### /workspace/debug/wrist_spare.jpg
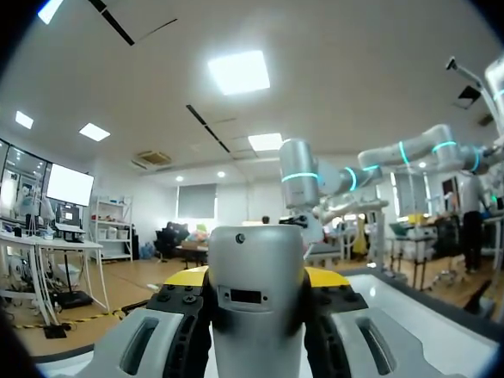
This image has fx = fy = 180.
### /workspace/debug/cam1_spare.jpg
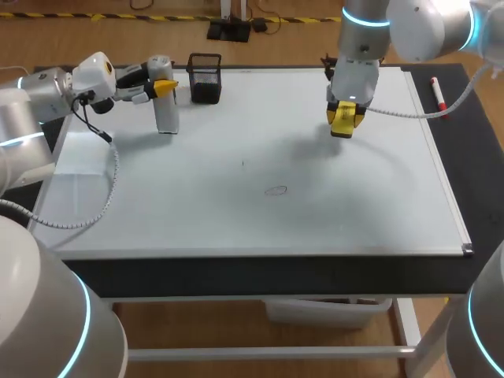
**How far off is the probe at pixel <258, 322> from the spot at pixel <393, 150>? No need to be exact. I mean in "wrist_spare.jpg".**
~3ft

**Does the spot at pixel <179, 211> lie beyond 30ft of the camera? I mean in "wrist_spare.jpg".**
no

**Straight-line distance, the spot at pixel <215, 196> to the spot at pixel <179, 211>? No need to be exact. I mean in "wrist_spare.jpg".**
~4ft

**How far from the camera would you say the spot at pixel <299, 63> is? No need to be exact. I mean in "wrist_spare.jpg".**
~5ft

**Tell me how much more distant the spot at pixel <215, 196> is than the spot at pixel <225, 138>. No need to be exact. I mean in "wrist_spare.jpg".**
~7ft

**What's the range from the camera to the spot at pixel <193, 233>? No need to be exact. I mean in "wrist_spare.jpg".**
~7ft

